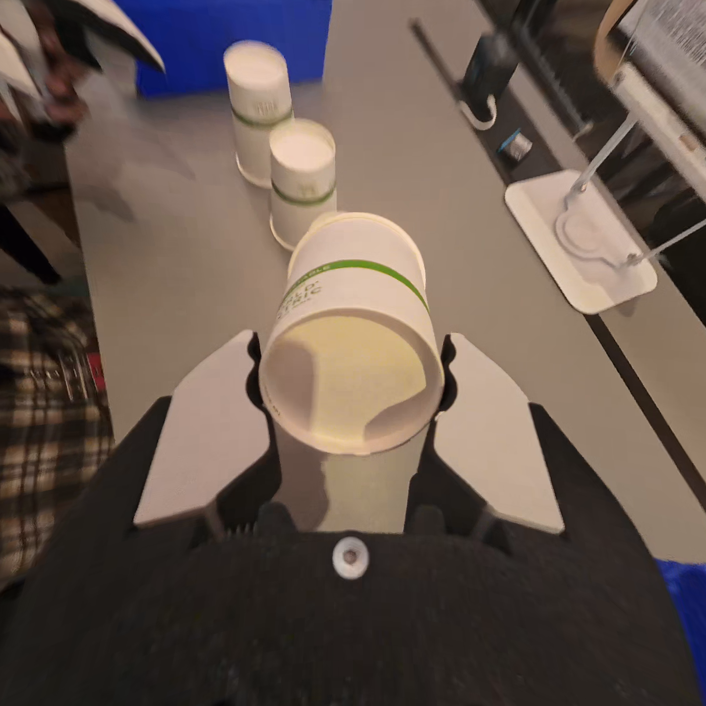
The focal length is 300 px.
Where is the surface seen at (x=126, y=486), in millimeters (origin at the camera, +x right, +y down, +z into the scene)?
(-48, 28, 63)

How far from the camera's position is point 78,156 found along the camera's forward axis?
1.231ft

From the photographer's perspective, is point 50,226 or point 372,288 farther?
point 50,226

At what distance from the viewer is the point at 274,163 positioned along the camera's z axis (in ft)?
0.941

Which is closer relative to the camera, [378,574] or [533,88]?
[378,574]

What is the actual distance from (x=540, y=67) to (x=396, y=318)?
8.746ft

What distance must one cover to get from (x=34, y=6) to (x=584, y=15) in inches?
133.48

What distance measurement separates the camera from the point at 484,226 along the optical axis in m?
0.431

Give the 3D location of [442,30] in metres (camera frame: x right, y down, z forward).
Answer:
(0.167, -0.603, 0.554)

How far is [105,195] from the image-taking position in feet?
1.197

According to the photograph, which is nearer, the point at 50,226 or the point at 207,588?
the point at 207,588

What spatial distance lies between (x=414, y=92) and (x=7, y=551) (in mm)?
785

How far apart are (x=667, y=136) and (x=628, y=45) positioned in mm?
106

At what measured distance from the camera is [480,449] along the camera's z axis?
0.073 meters

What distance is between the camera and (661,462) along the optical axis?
35.6cm

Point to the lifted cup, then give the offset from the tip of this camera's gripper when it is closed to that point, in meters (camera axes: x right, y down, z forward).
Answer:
(357,305), offset (0.001, -0.004, -0.059)

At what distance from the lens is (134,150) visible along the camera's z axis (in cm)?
38.9

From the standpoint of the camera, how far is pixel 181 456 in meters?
0.069
